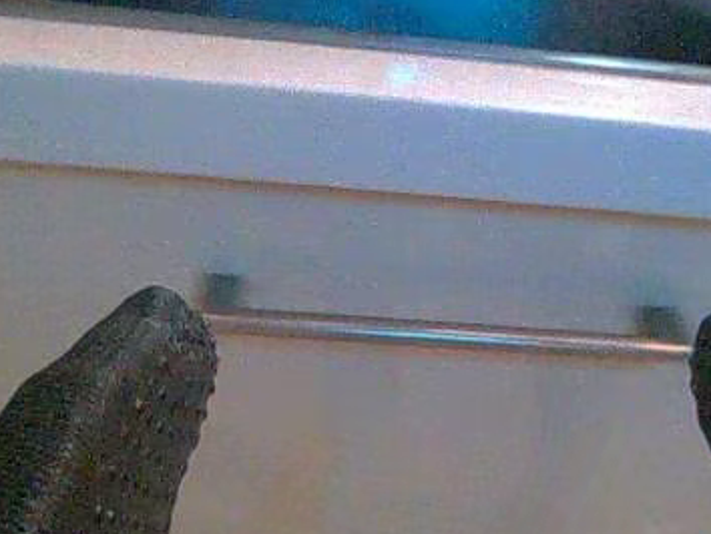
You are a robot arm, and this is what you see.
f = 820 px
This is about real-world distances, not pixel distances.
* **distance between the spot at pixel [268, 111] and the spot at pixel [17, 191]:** 96 millimeters
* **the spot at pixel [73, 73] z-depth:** 272 millimeters
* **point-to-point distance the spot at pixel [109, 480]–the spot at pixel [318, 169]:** 217 millimeters
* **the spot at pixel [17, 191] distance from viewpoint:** 293 millimeters
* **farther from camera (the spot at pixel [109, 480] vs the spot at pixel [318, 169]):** The spot at pixel [318, 169]
